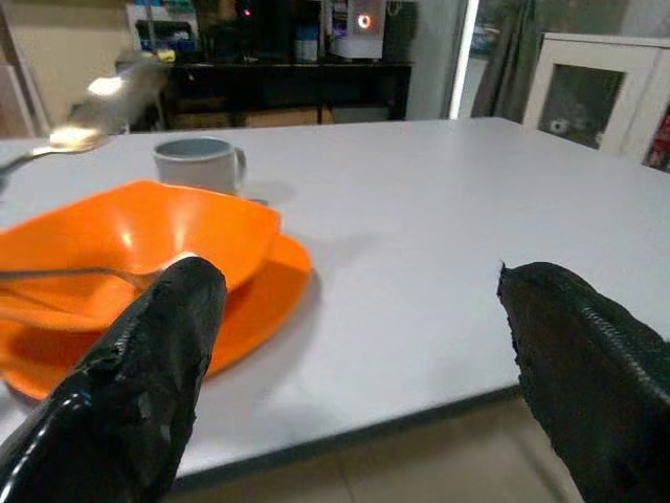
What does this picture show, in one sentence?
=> It shows a robot gripper's view of a light-coloured table with orange dishes, a grey mug and metal utensils on it.
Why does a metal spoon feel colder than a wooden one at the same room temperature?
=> Metal conducts heat away from your hand faster than wood does, so it feels colder.
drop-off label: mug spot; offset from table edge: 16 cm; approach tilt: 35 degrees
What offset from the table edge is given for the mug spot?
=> The offset given for the mug spot is 16 cm.
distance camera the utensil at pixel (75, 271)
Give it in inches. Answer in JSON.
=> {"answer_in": 11.5}
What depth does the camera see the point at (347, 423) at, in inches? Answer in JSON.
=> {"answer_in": 9.1}
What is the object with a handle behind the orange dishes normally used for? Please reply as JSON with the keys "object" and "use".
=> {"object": "mug", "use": "holding drinks such as coffee or tea"}
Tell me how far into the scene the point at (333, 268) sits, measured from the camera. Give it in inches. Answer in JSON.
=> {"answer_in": 14.4}
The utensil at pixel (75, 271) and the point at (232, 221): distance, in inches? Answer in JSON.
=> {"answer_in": 4.5}
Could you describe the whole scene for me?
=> A pale tabletop holds an orange bowl on an orange plate, with a grey mug behind them and shiny metal utensils on the left. Two black gripper fingers reach in from the bottom corners. In the background there is a dark desk with a computer case on it, and a white-framed cabinet stands to the right.
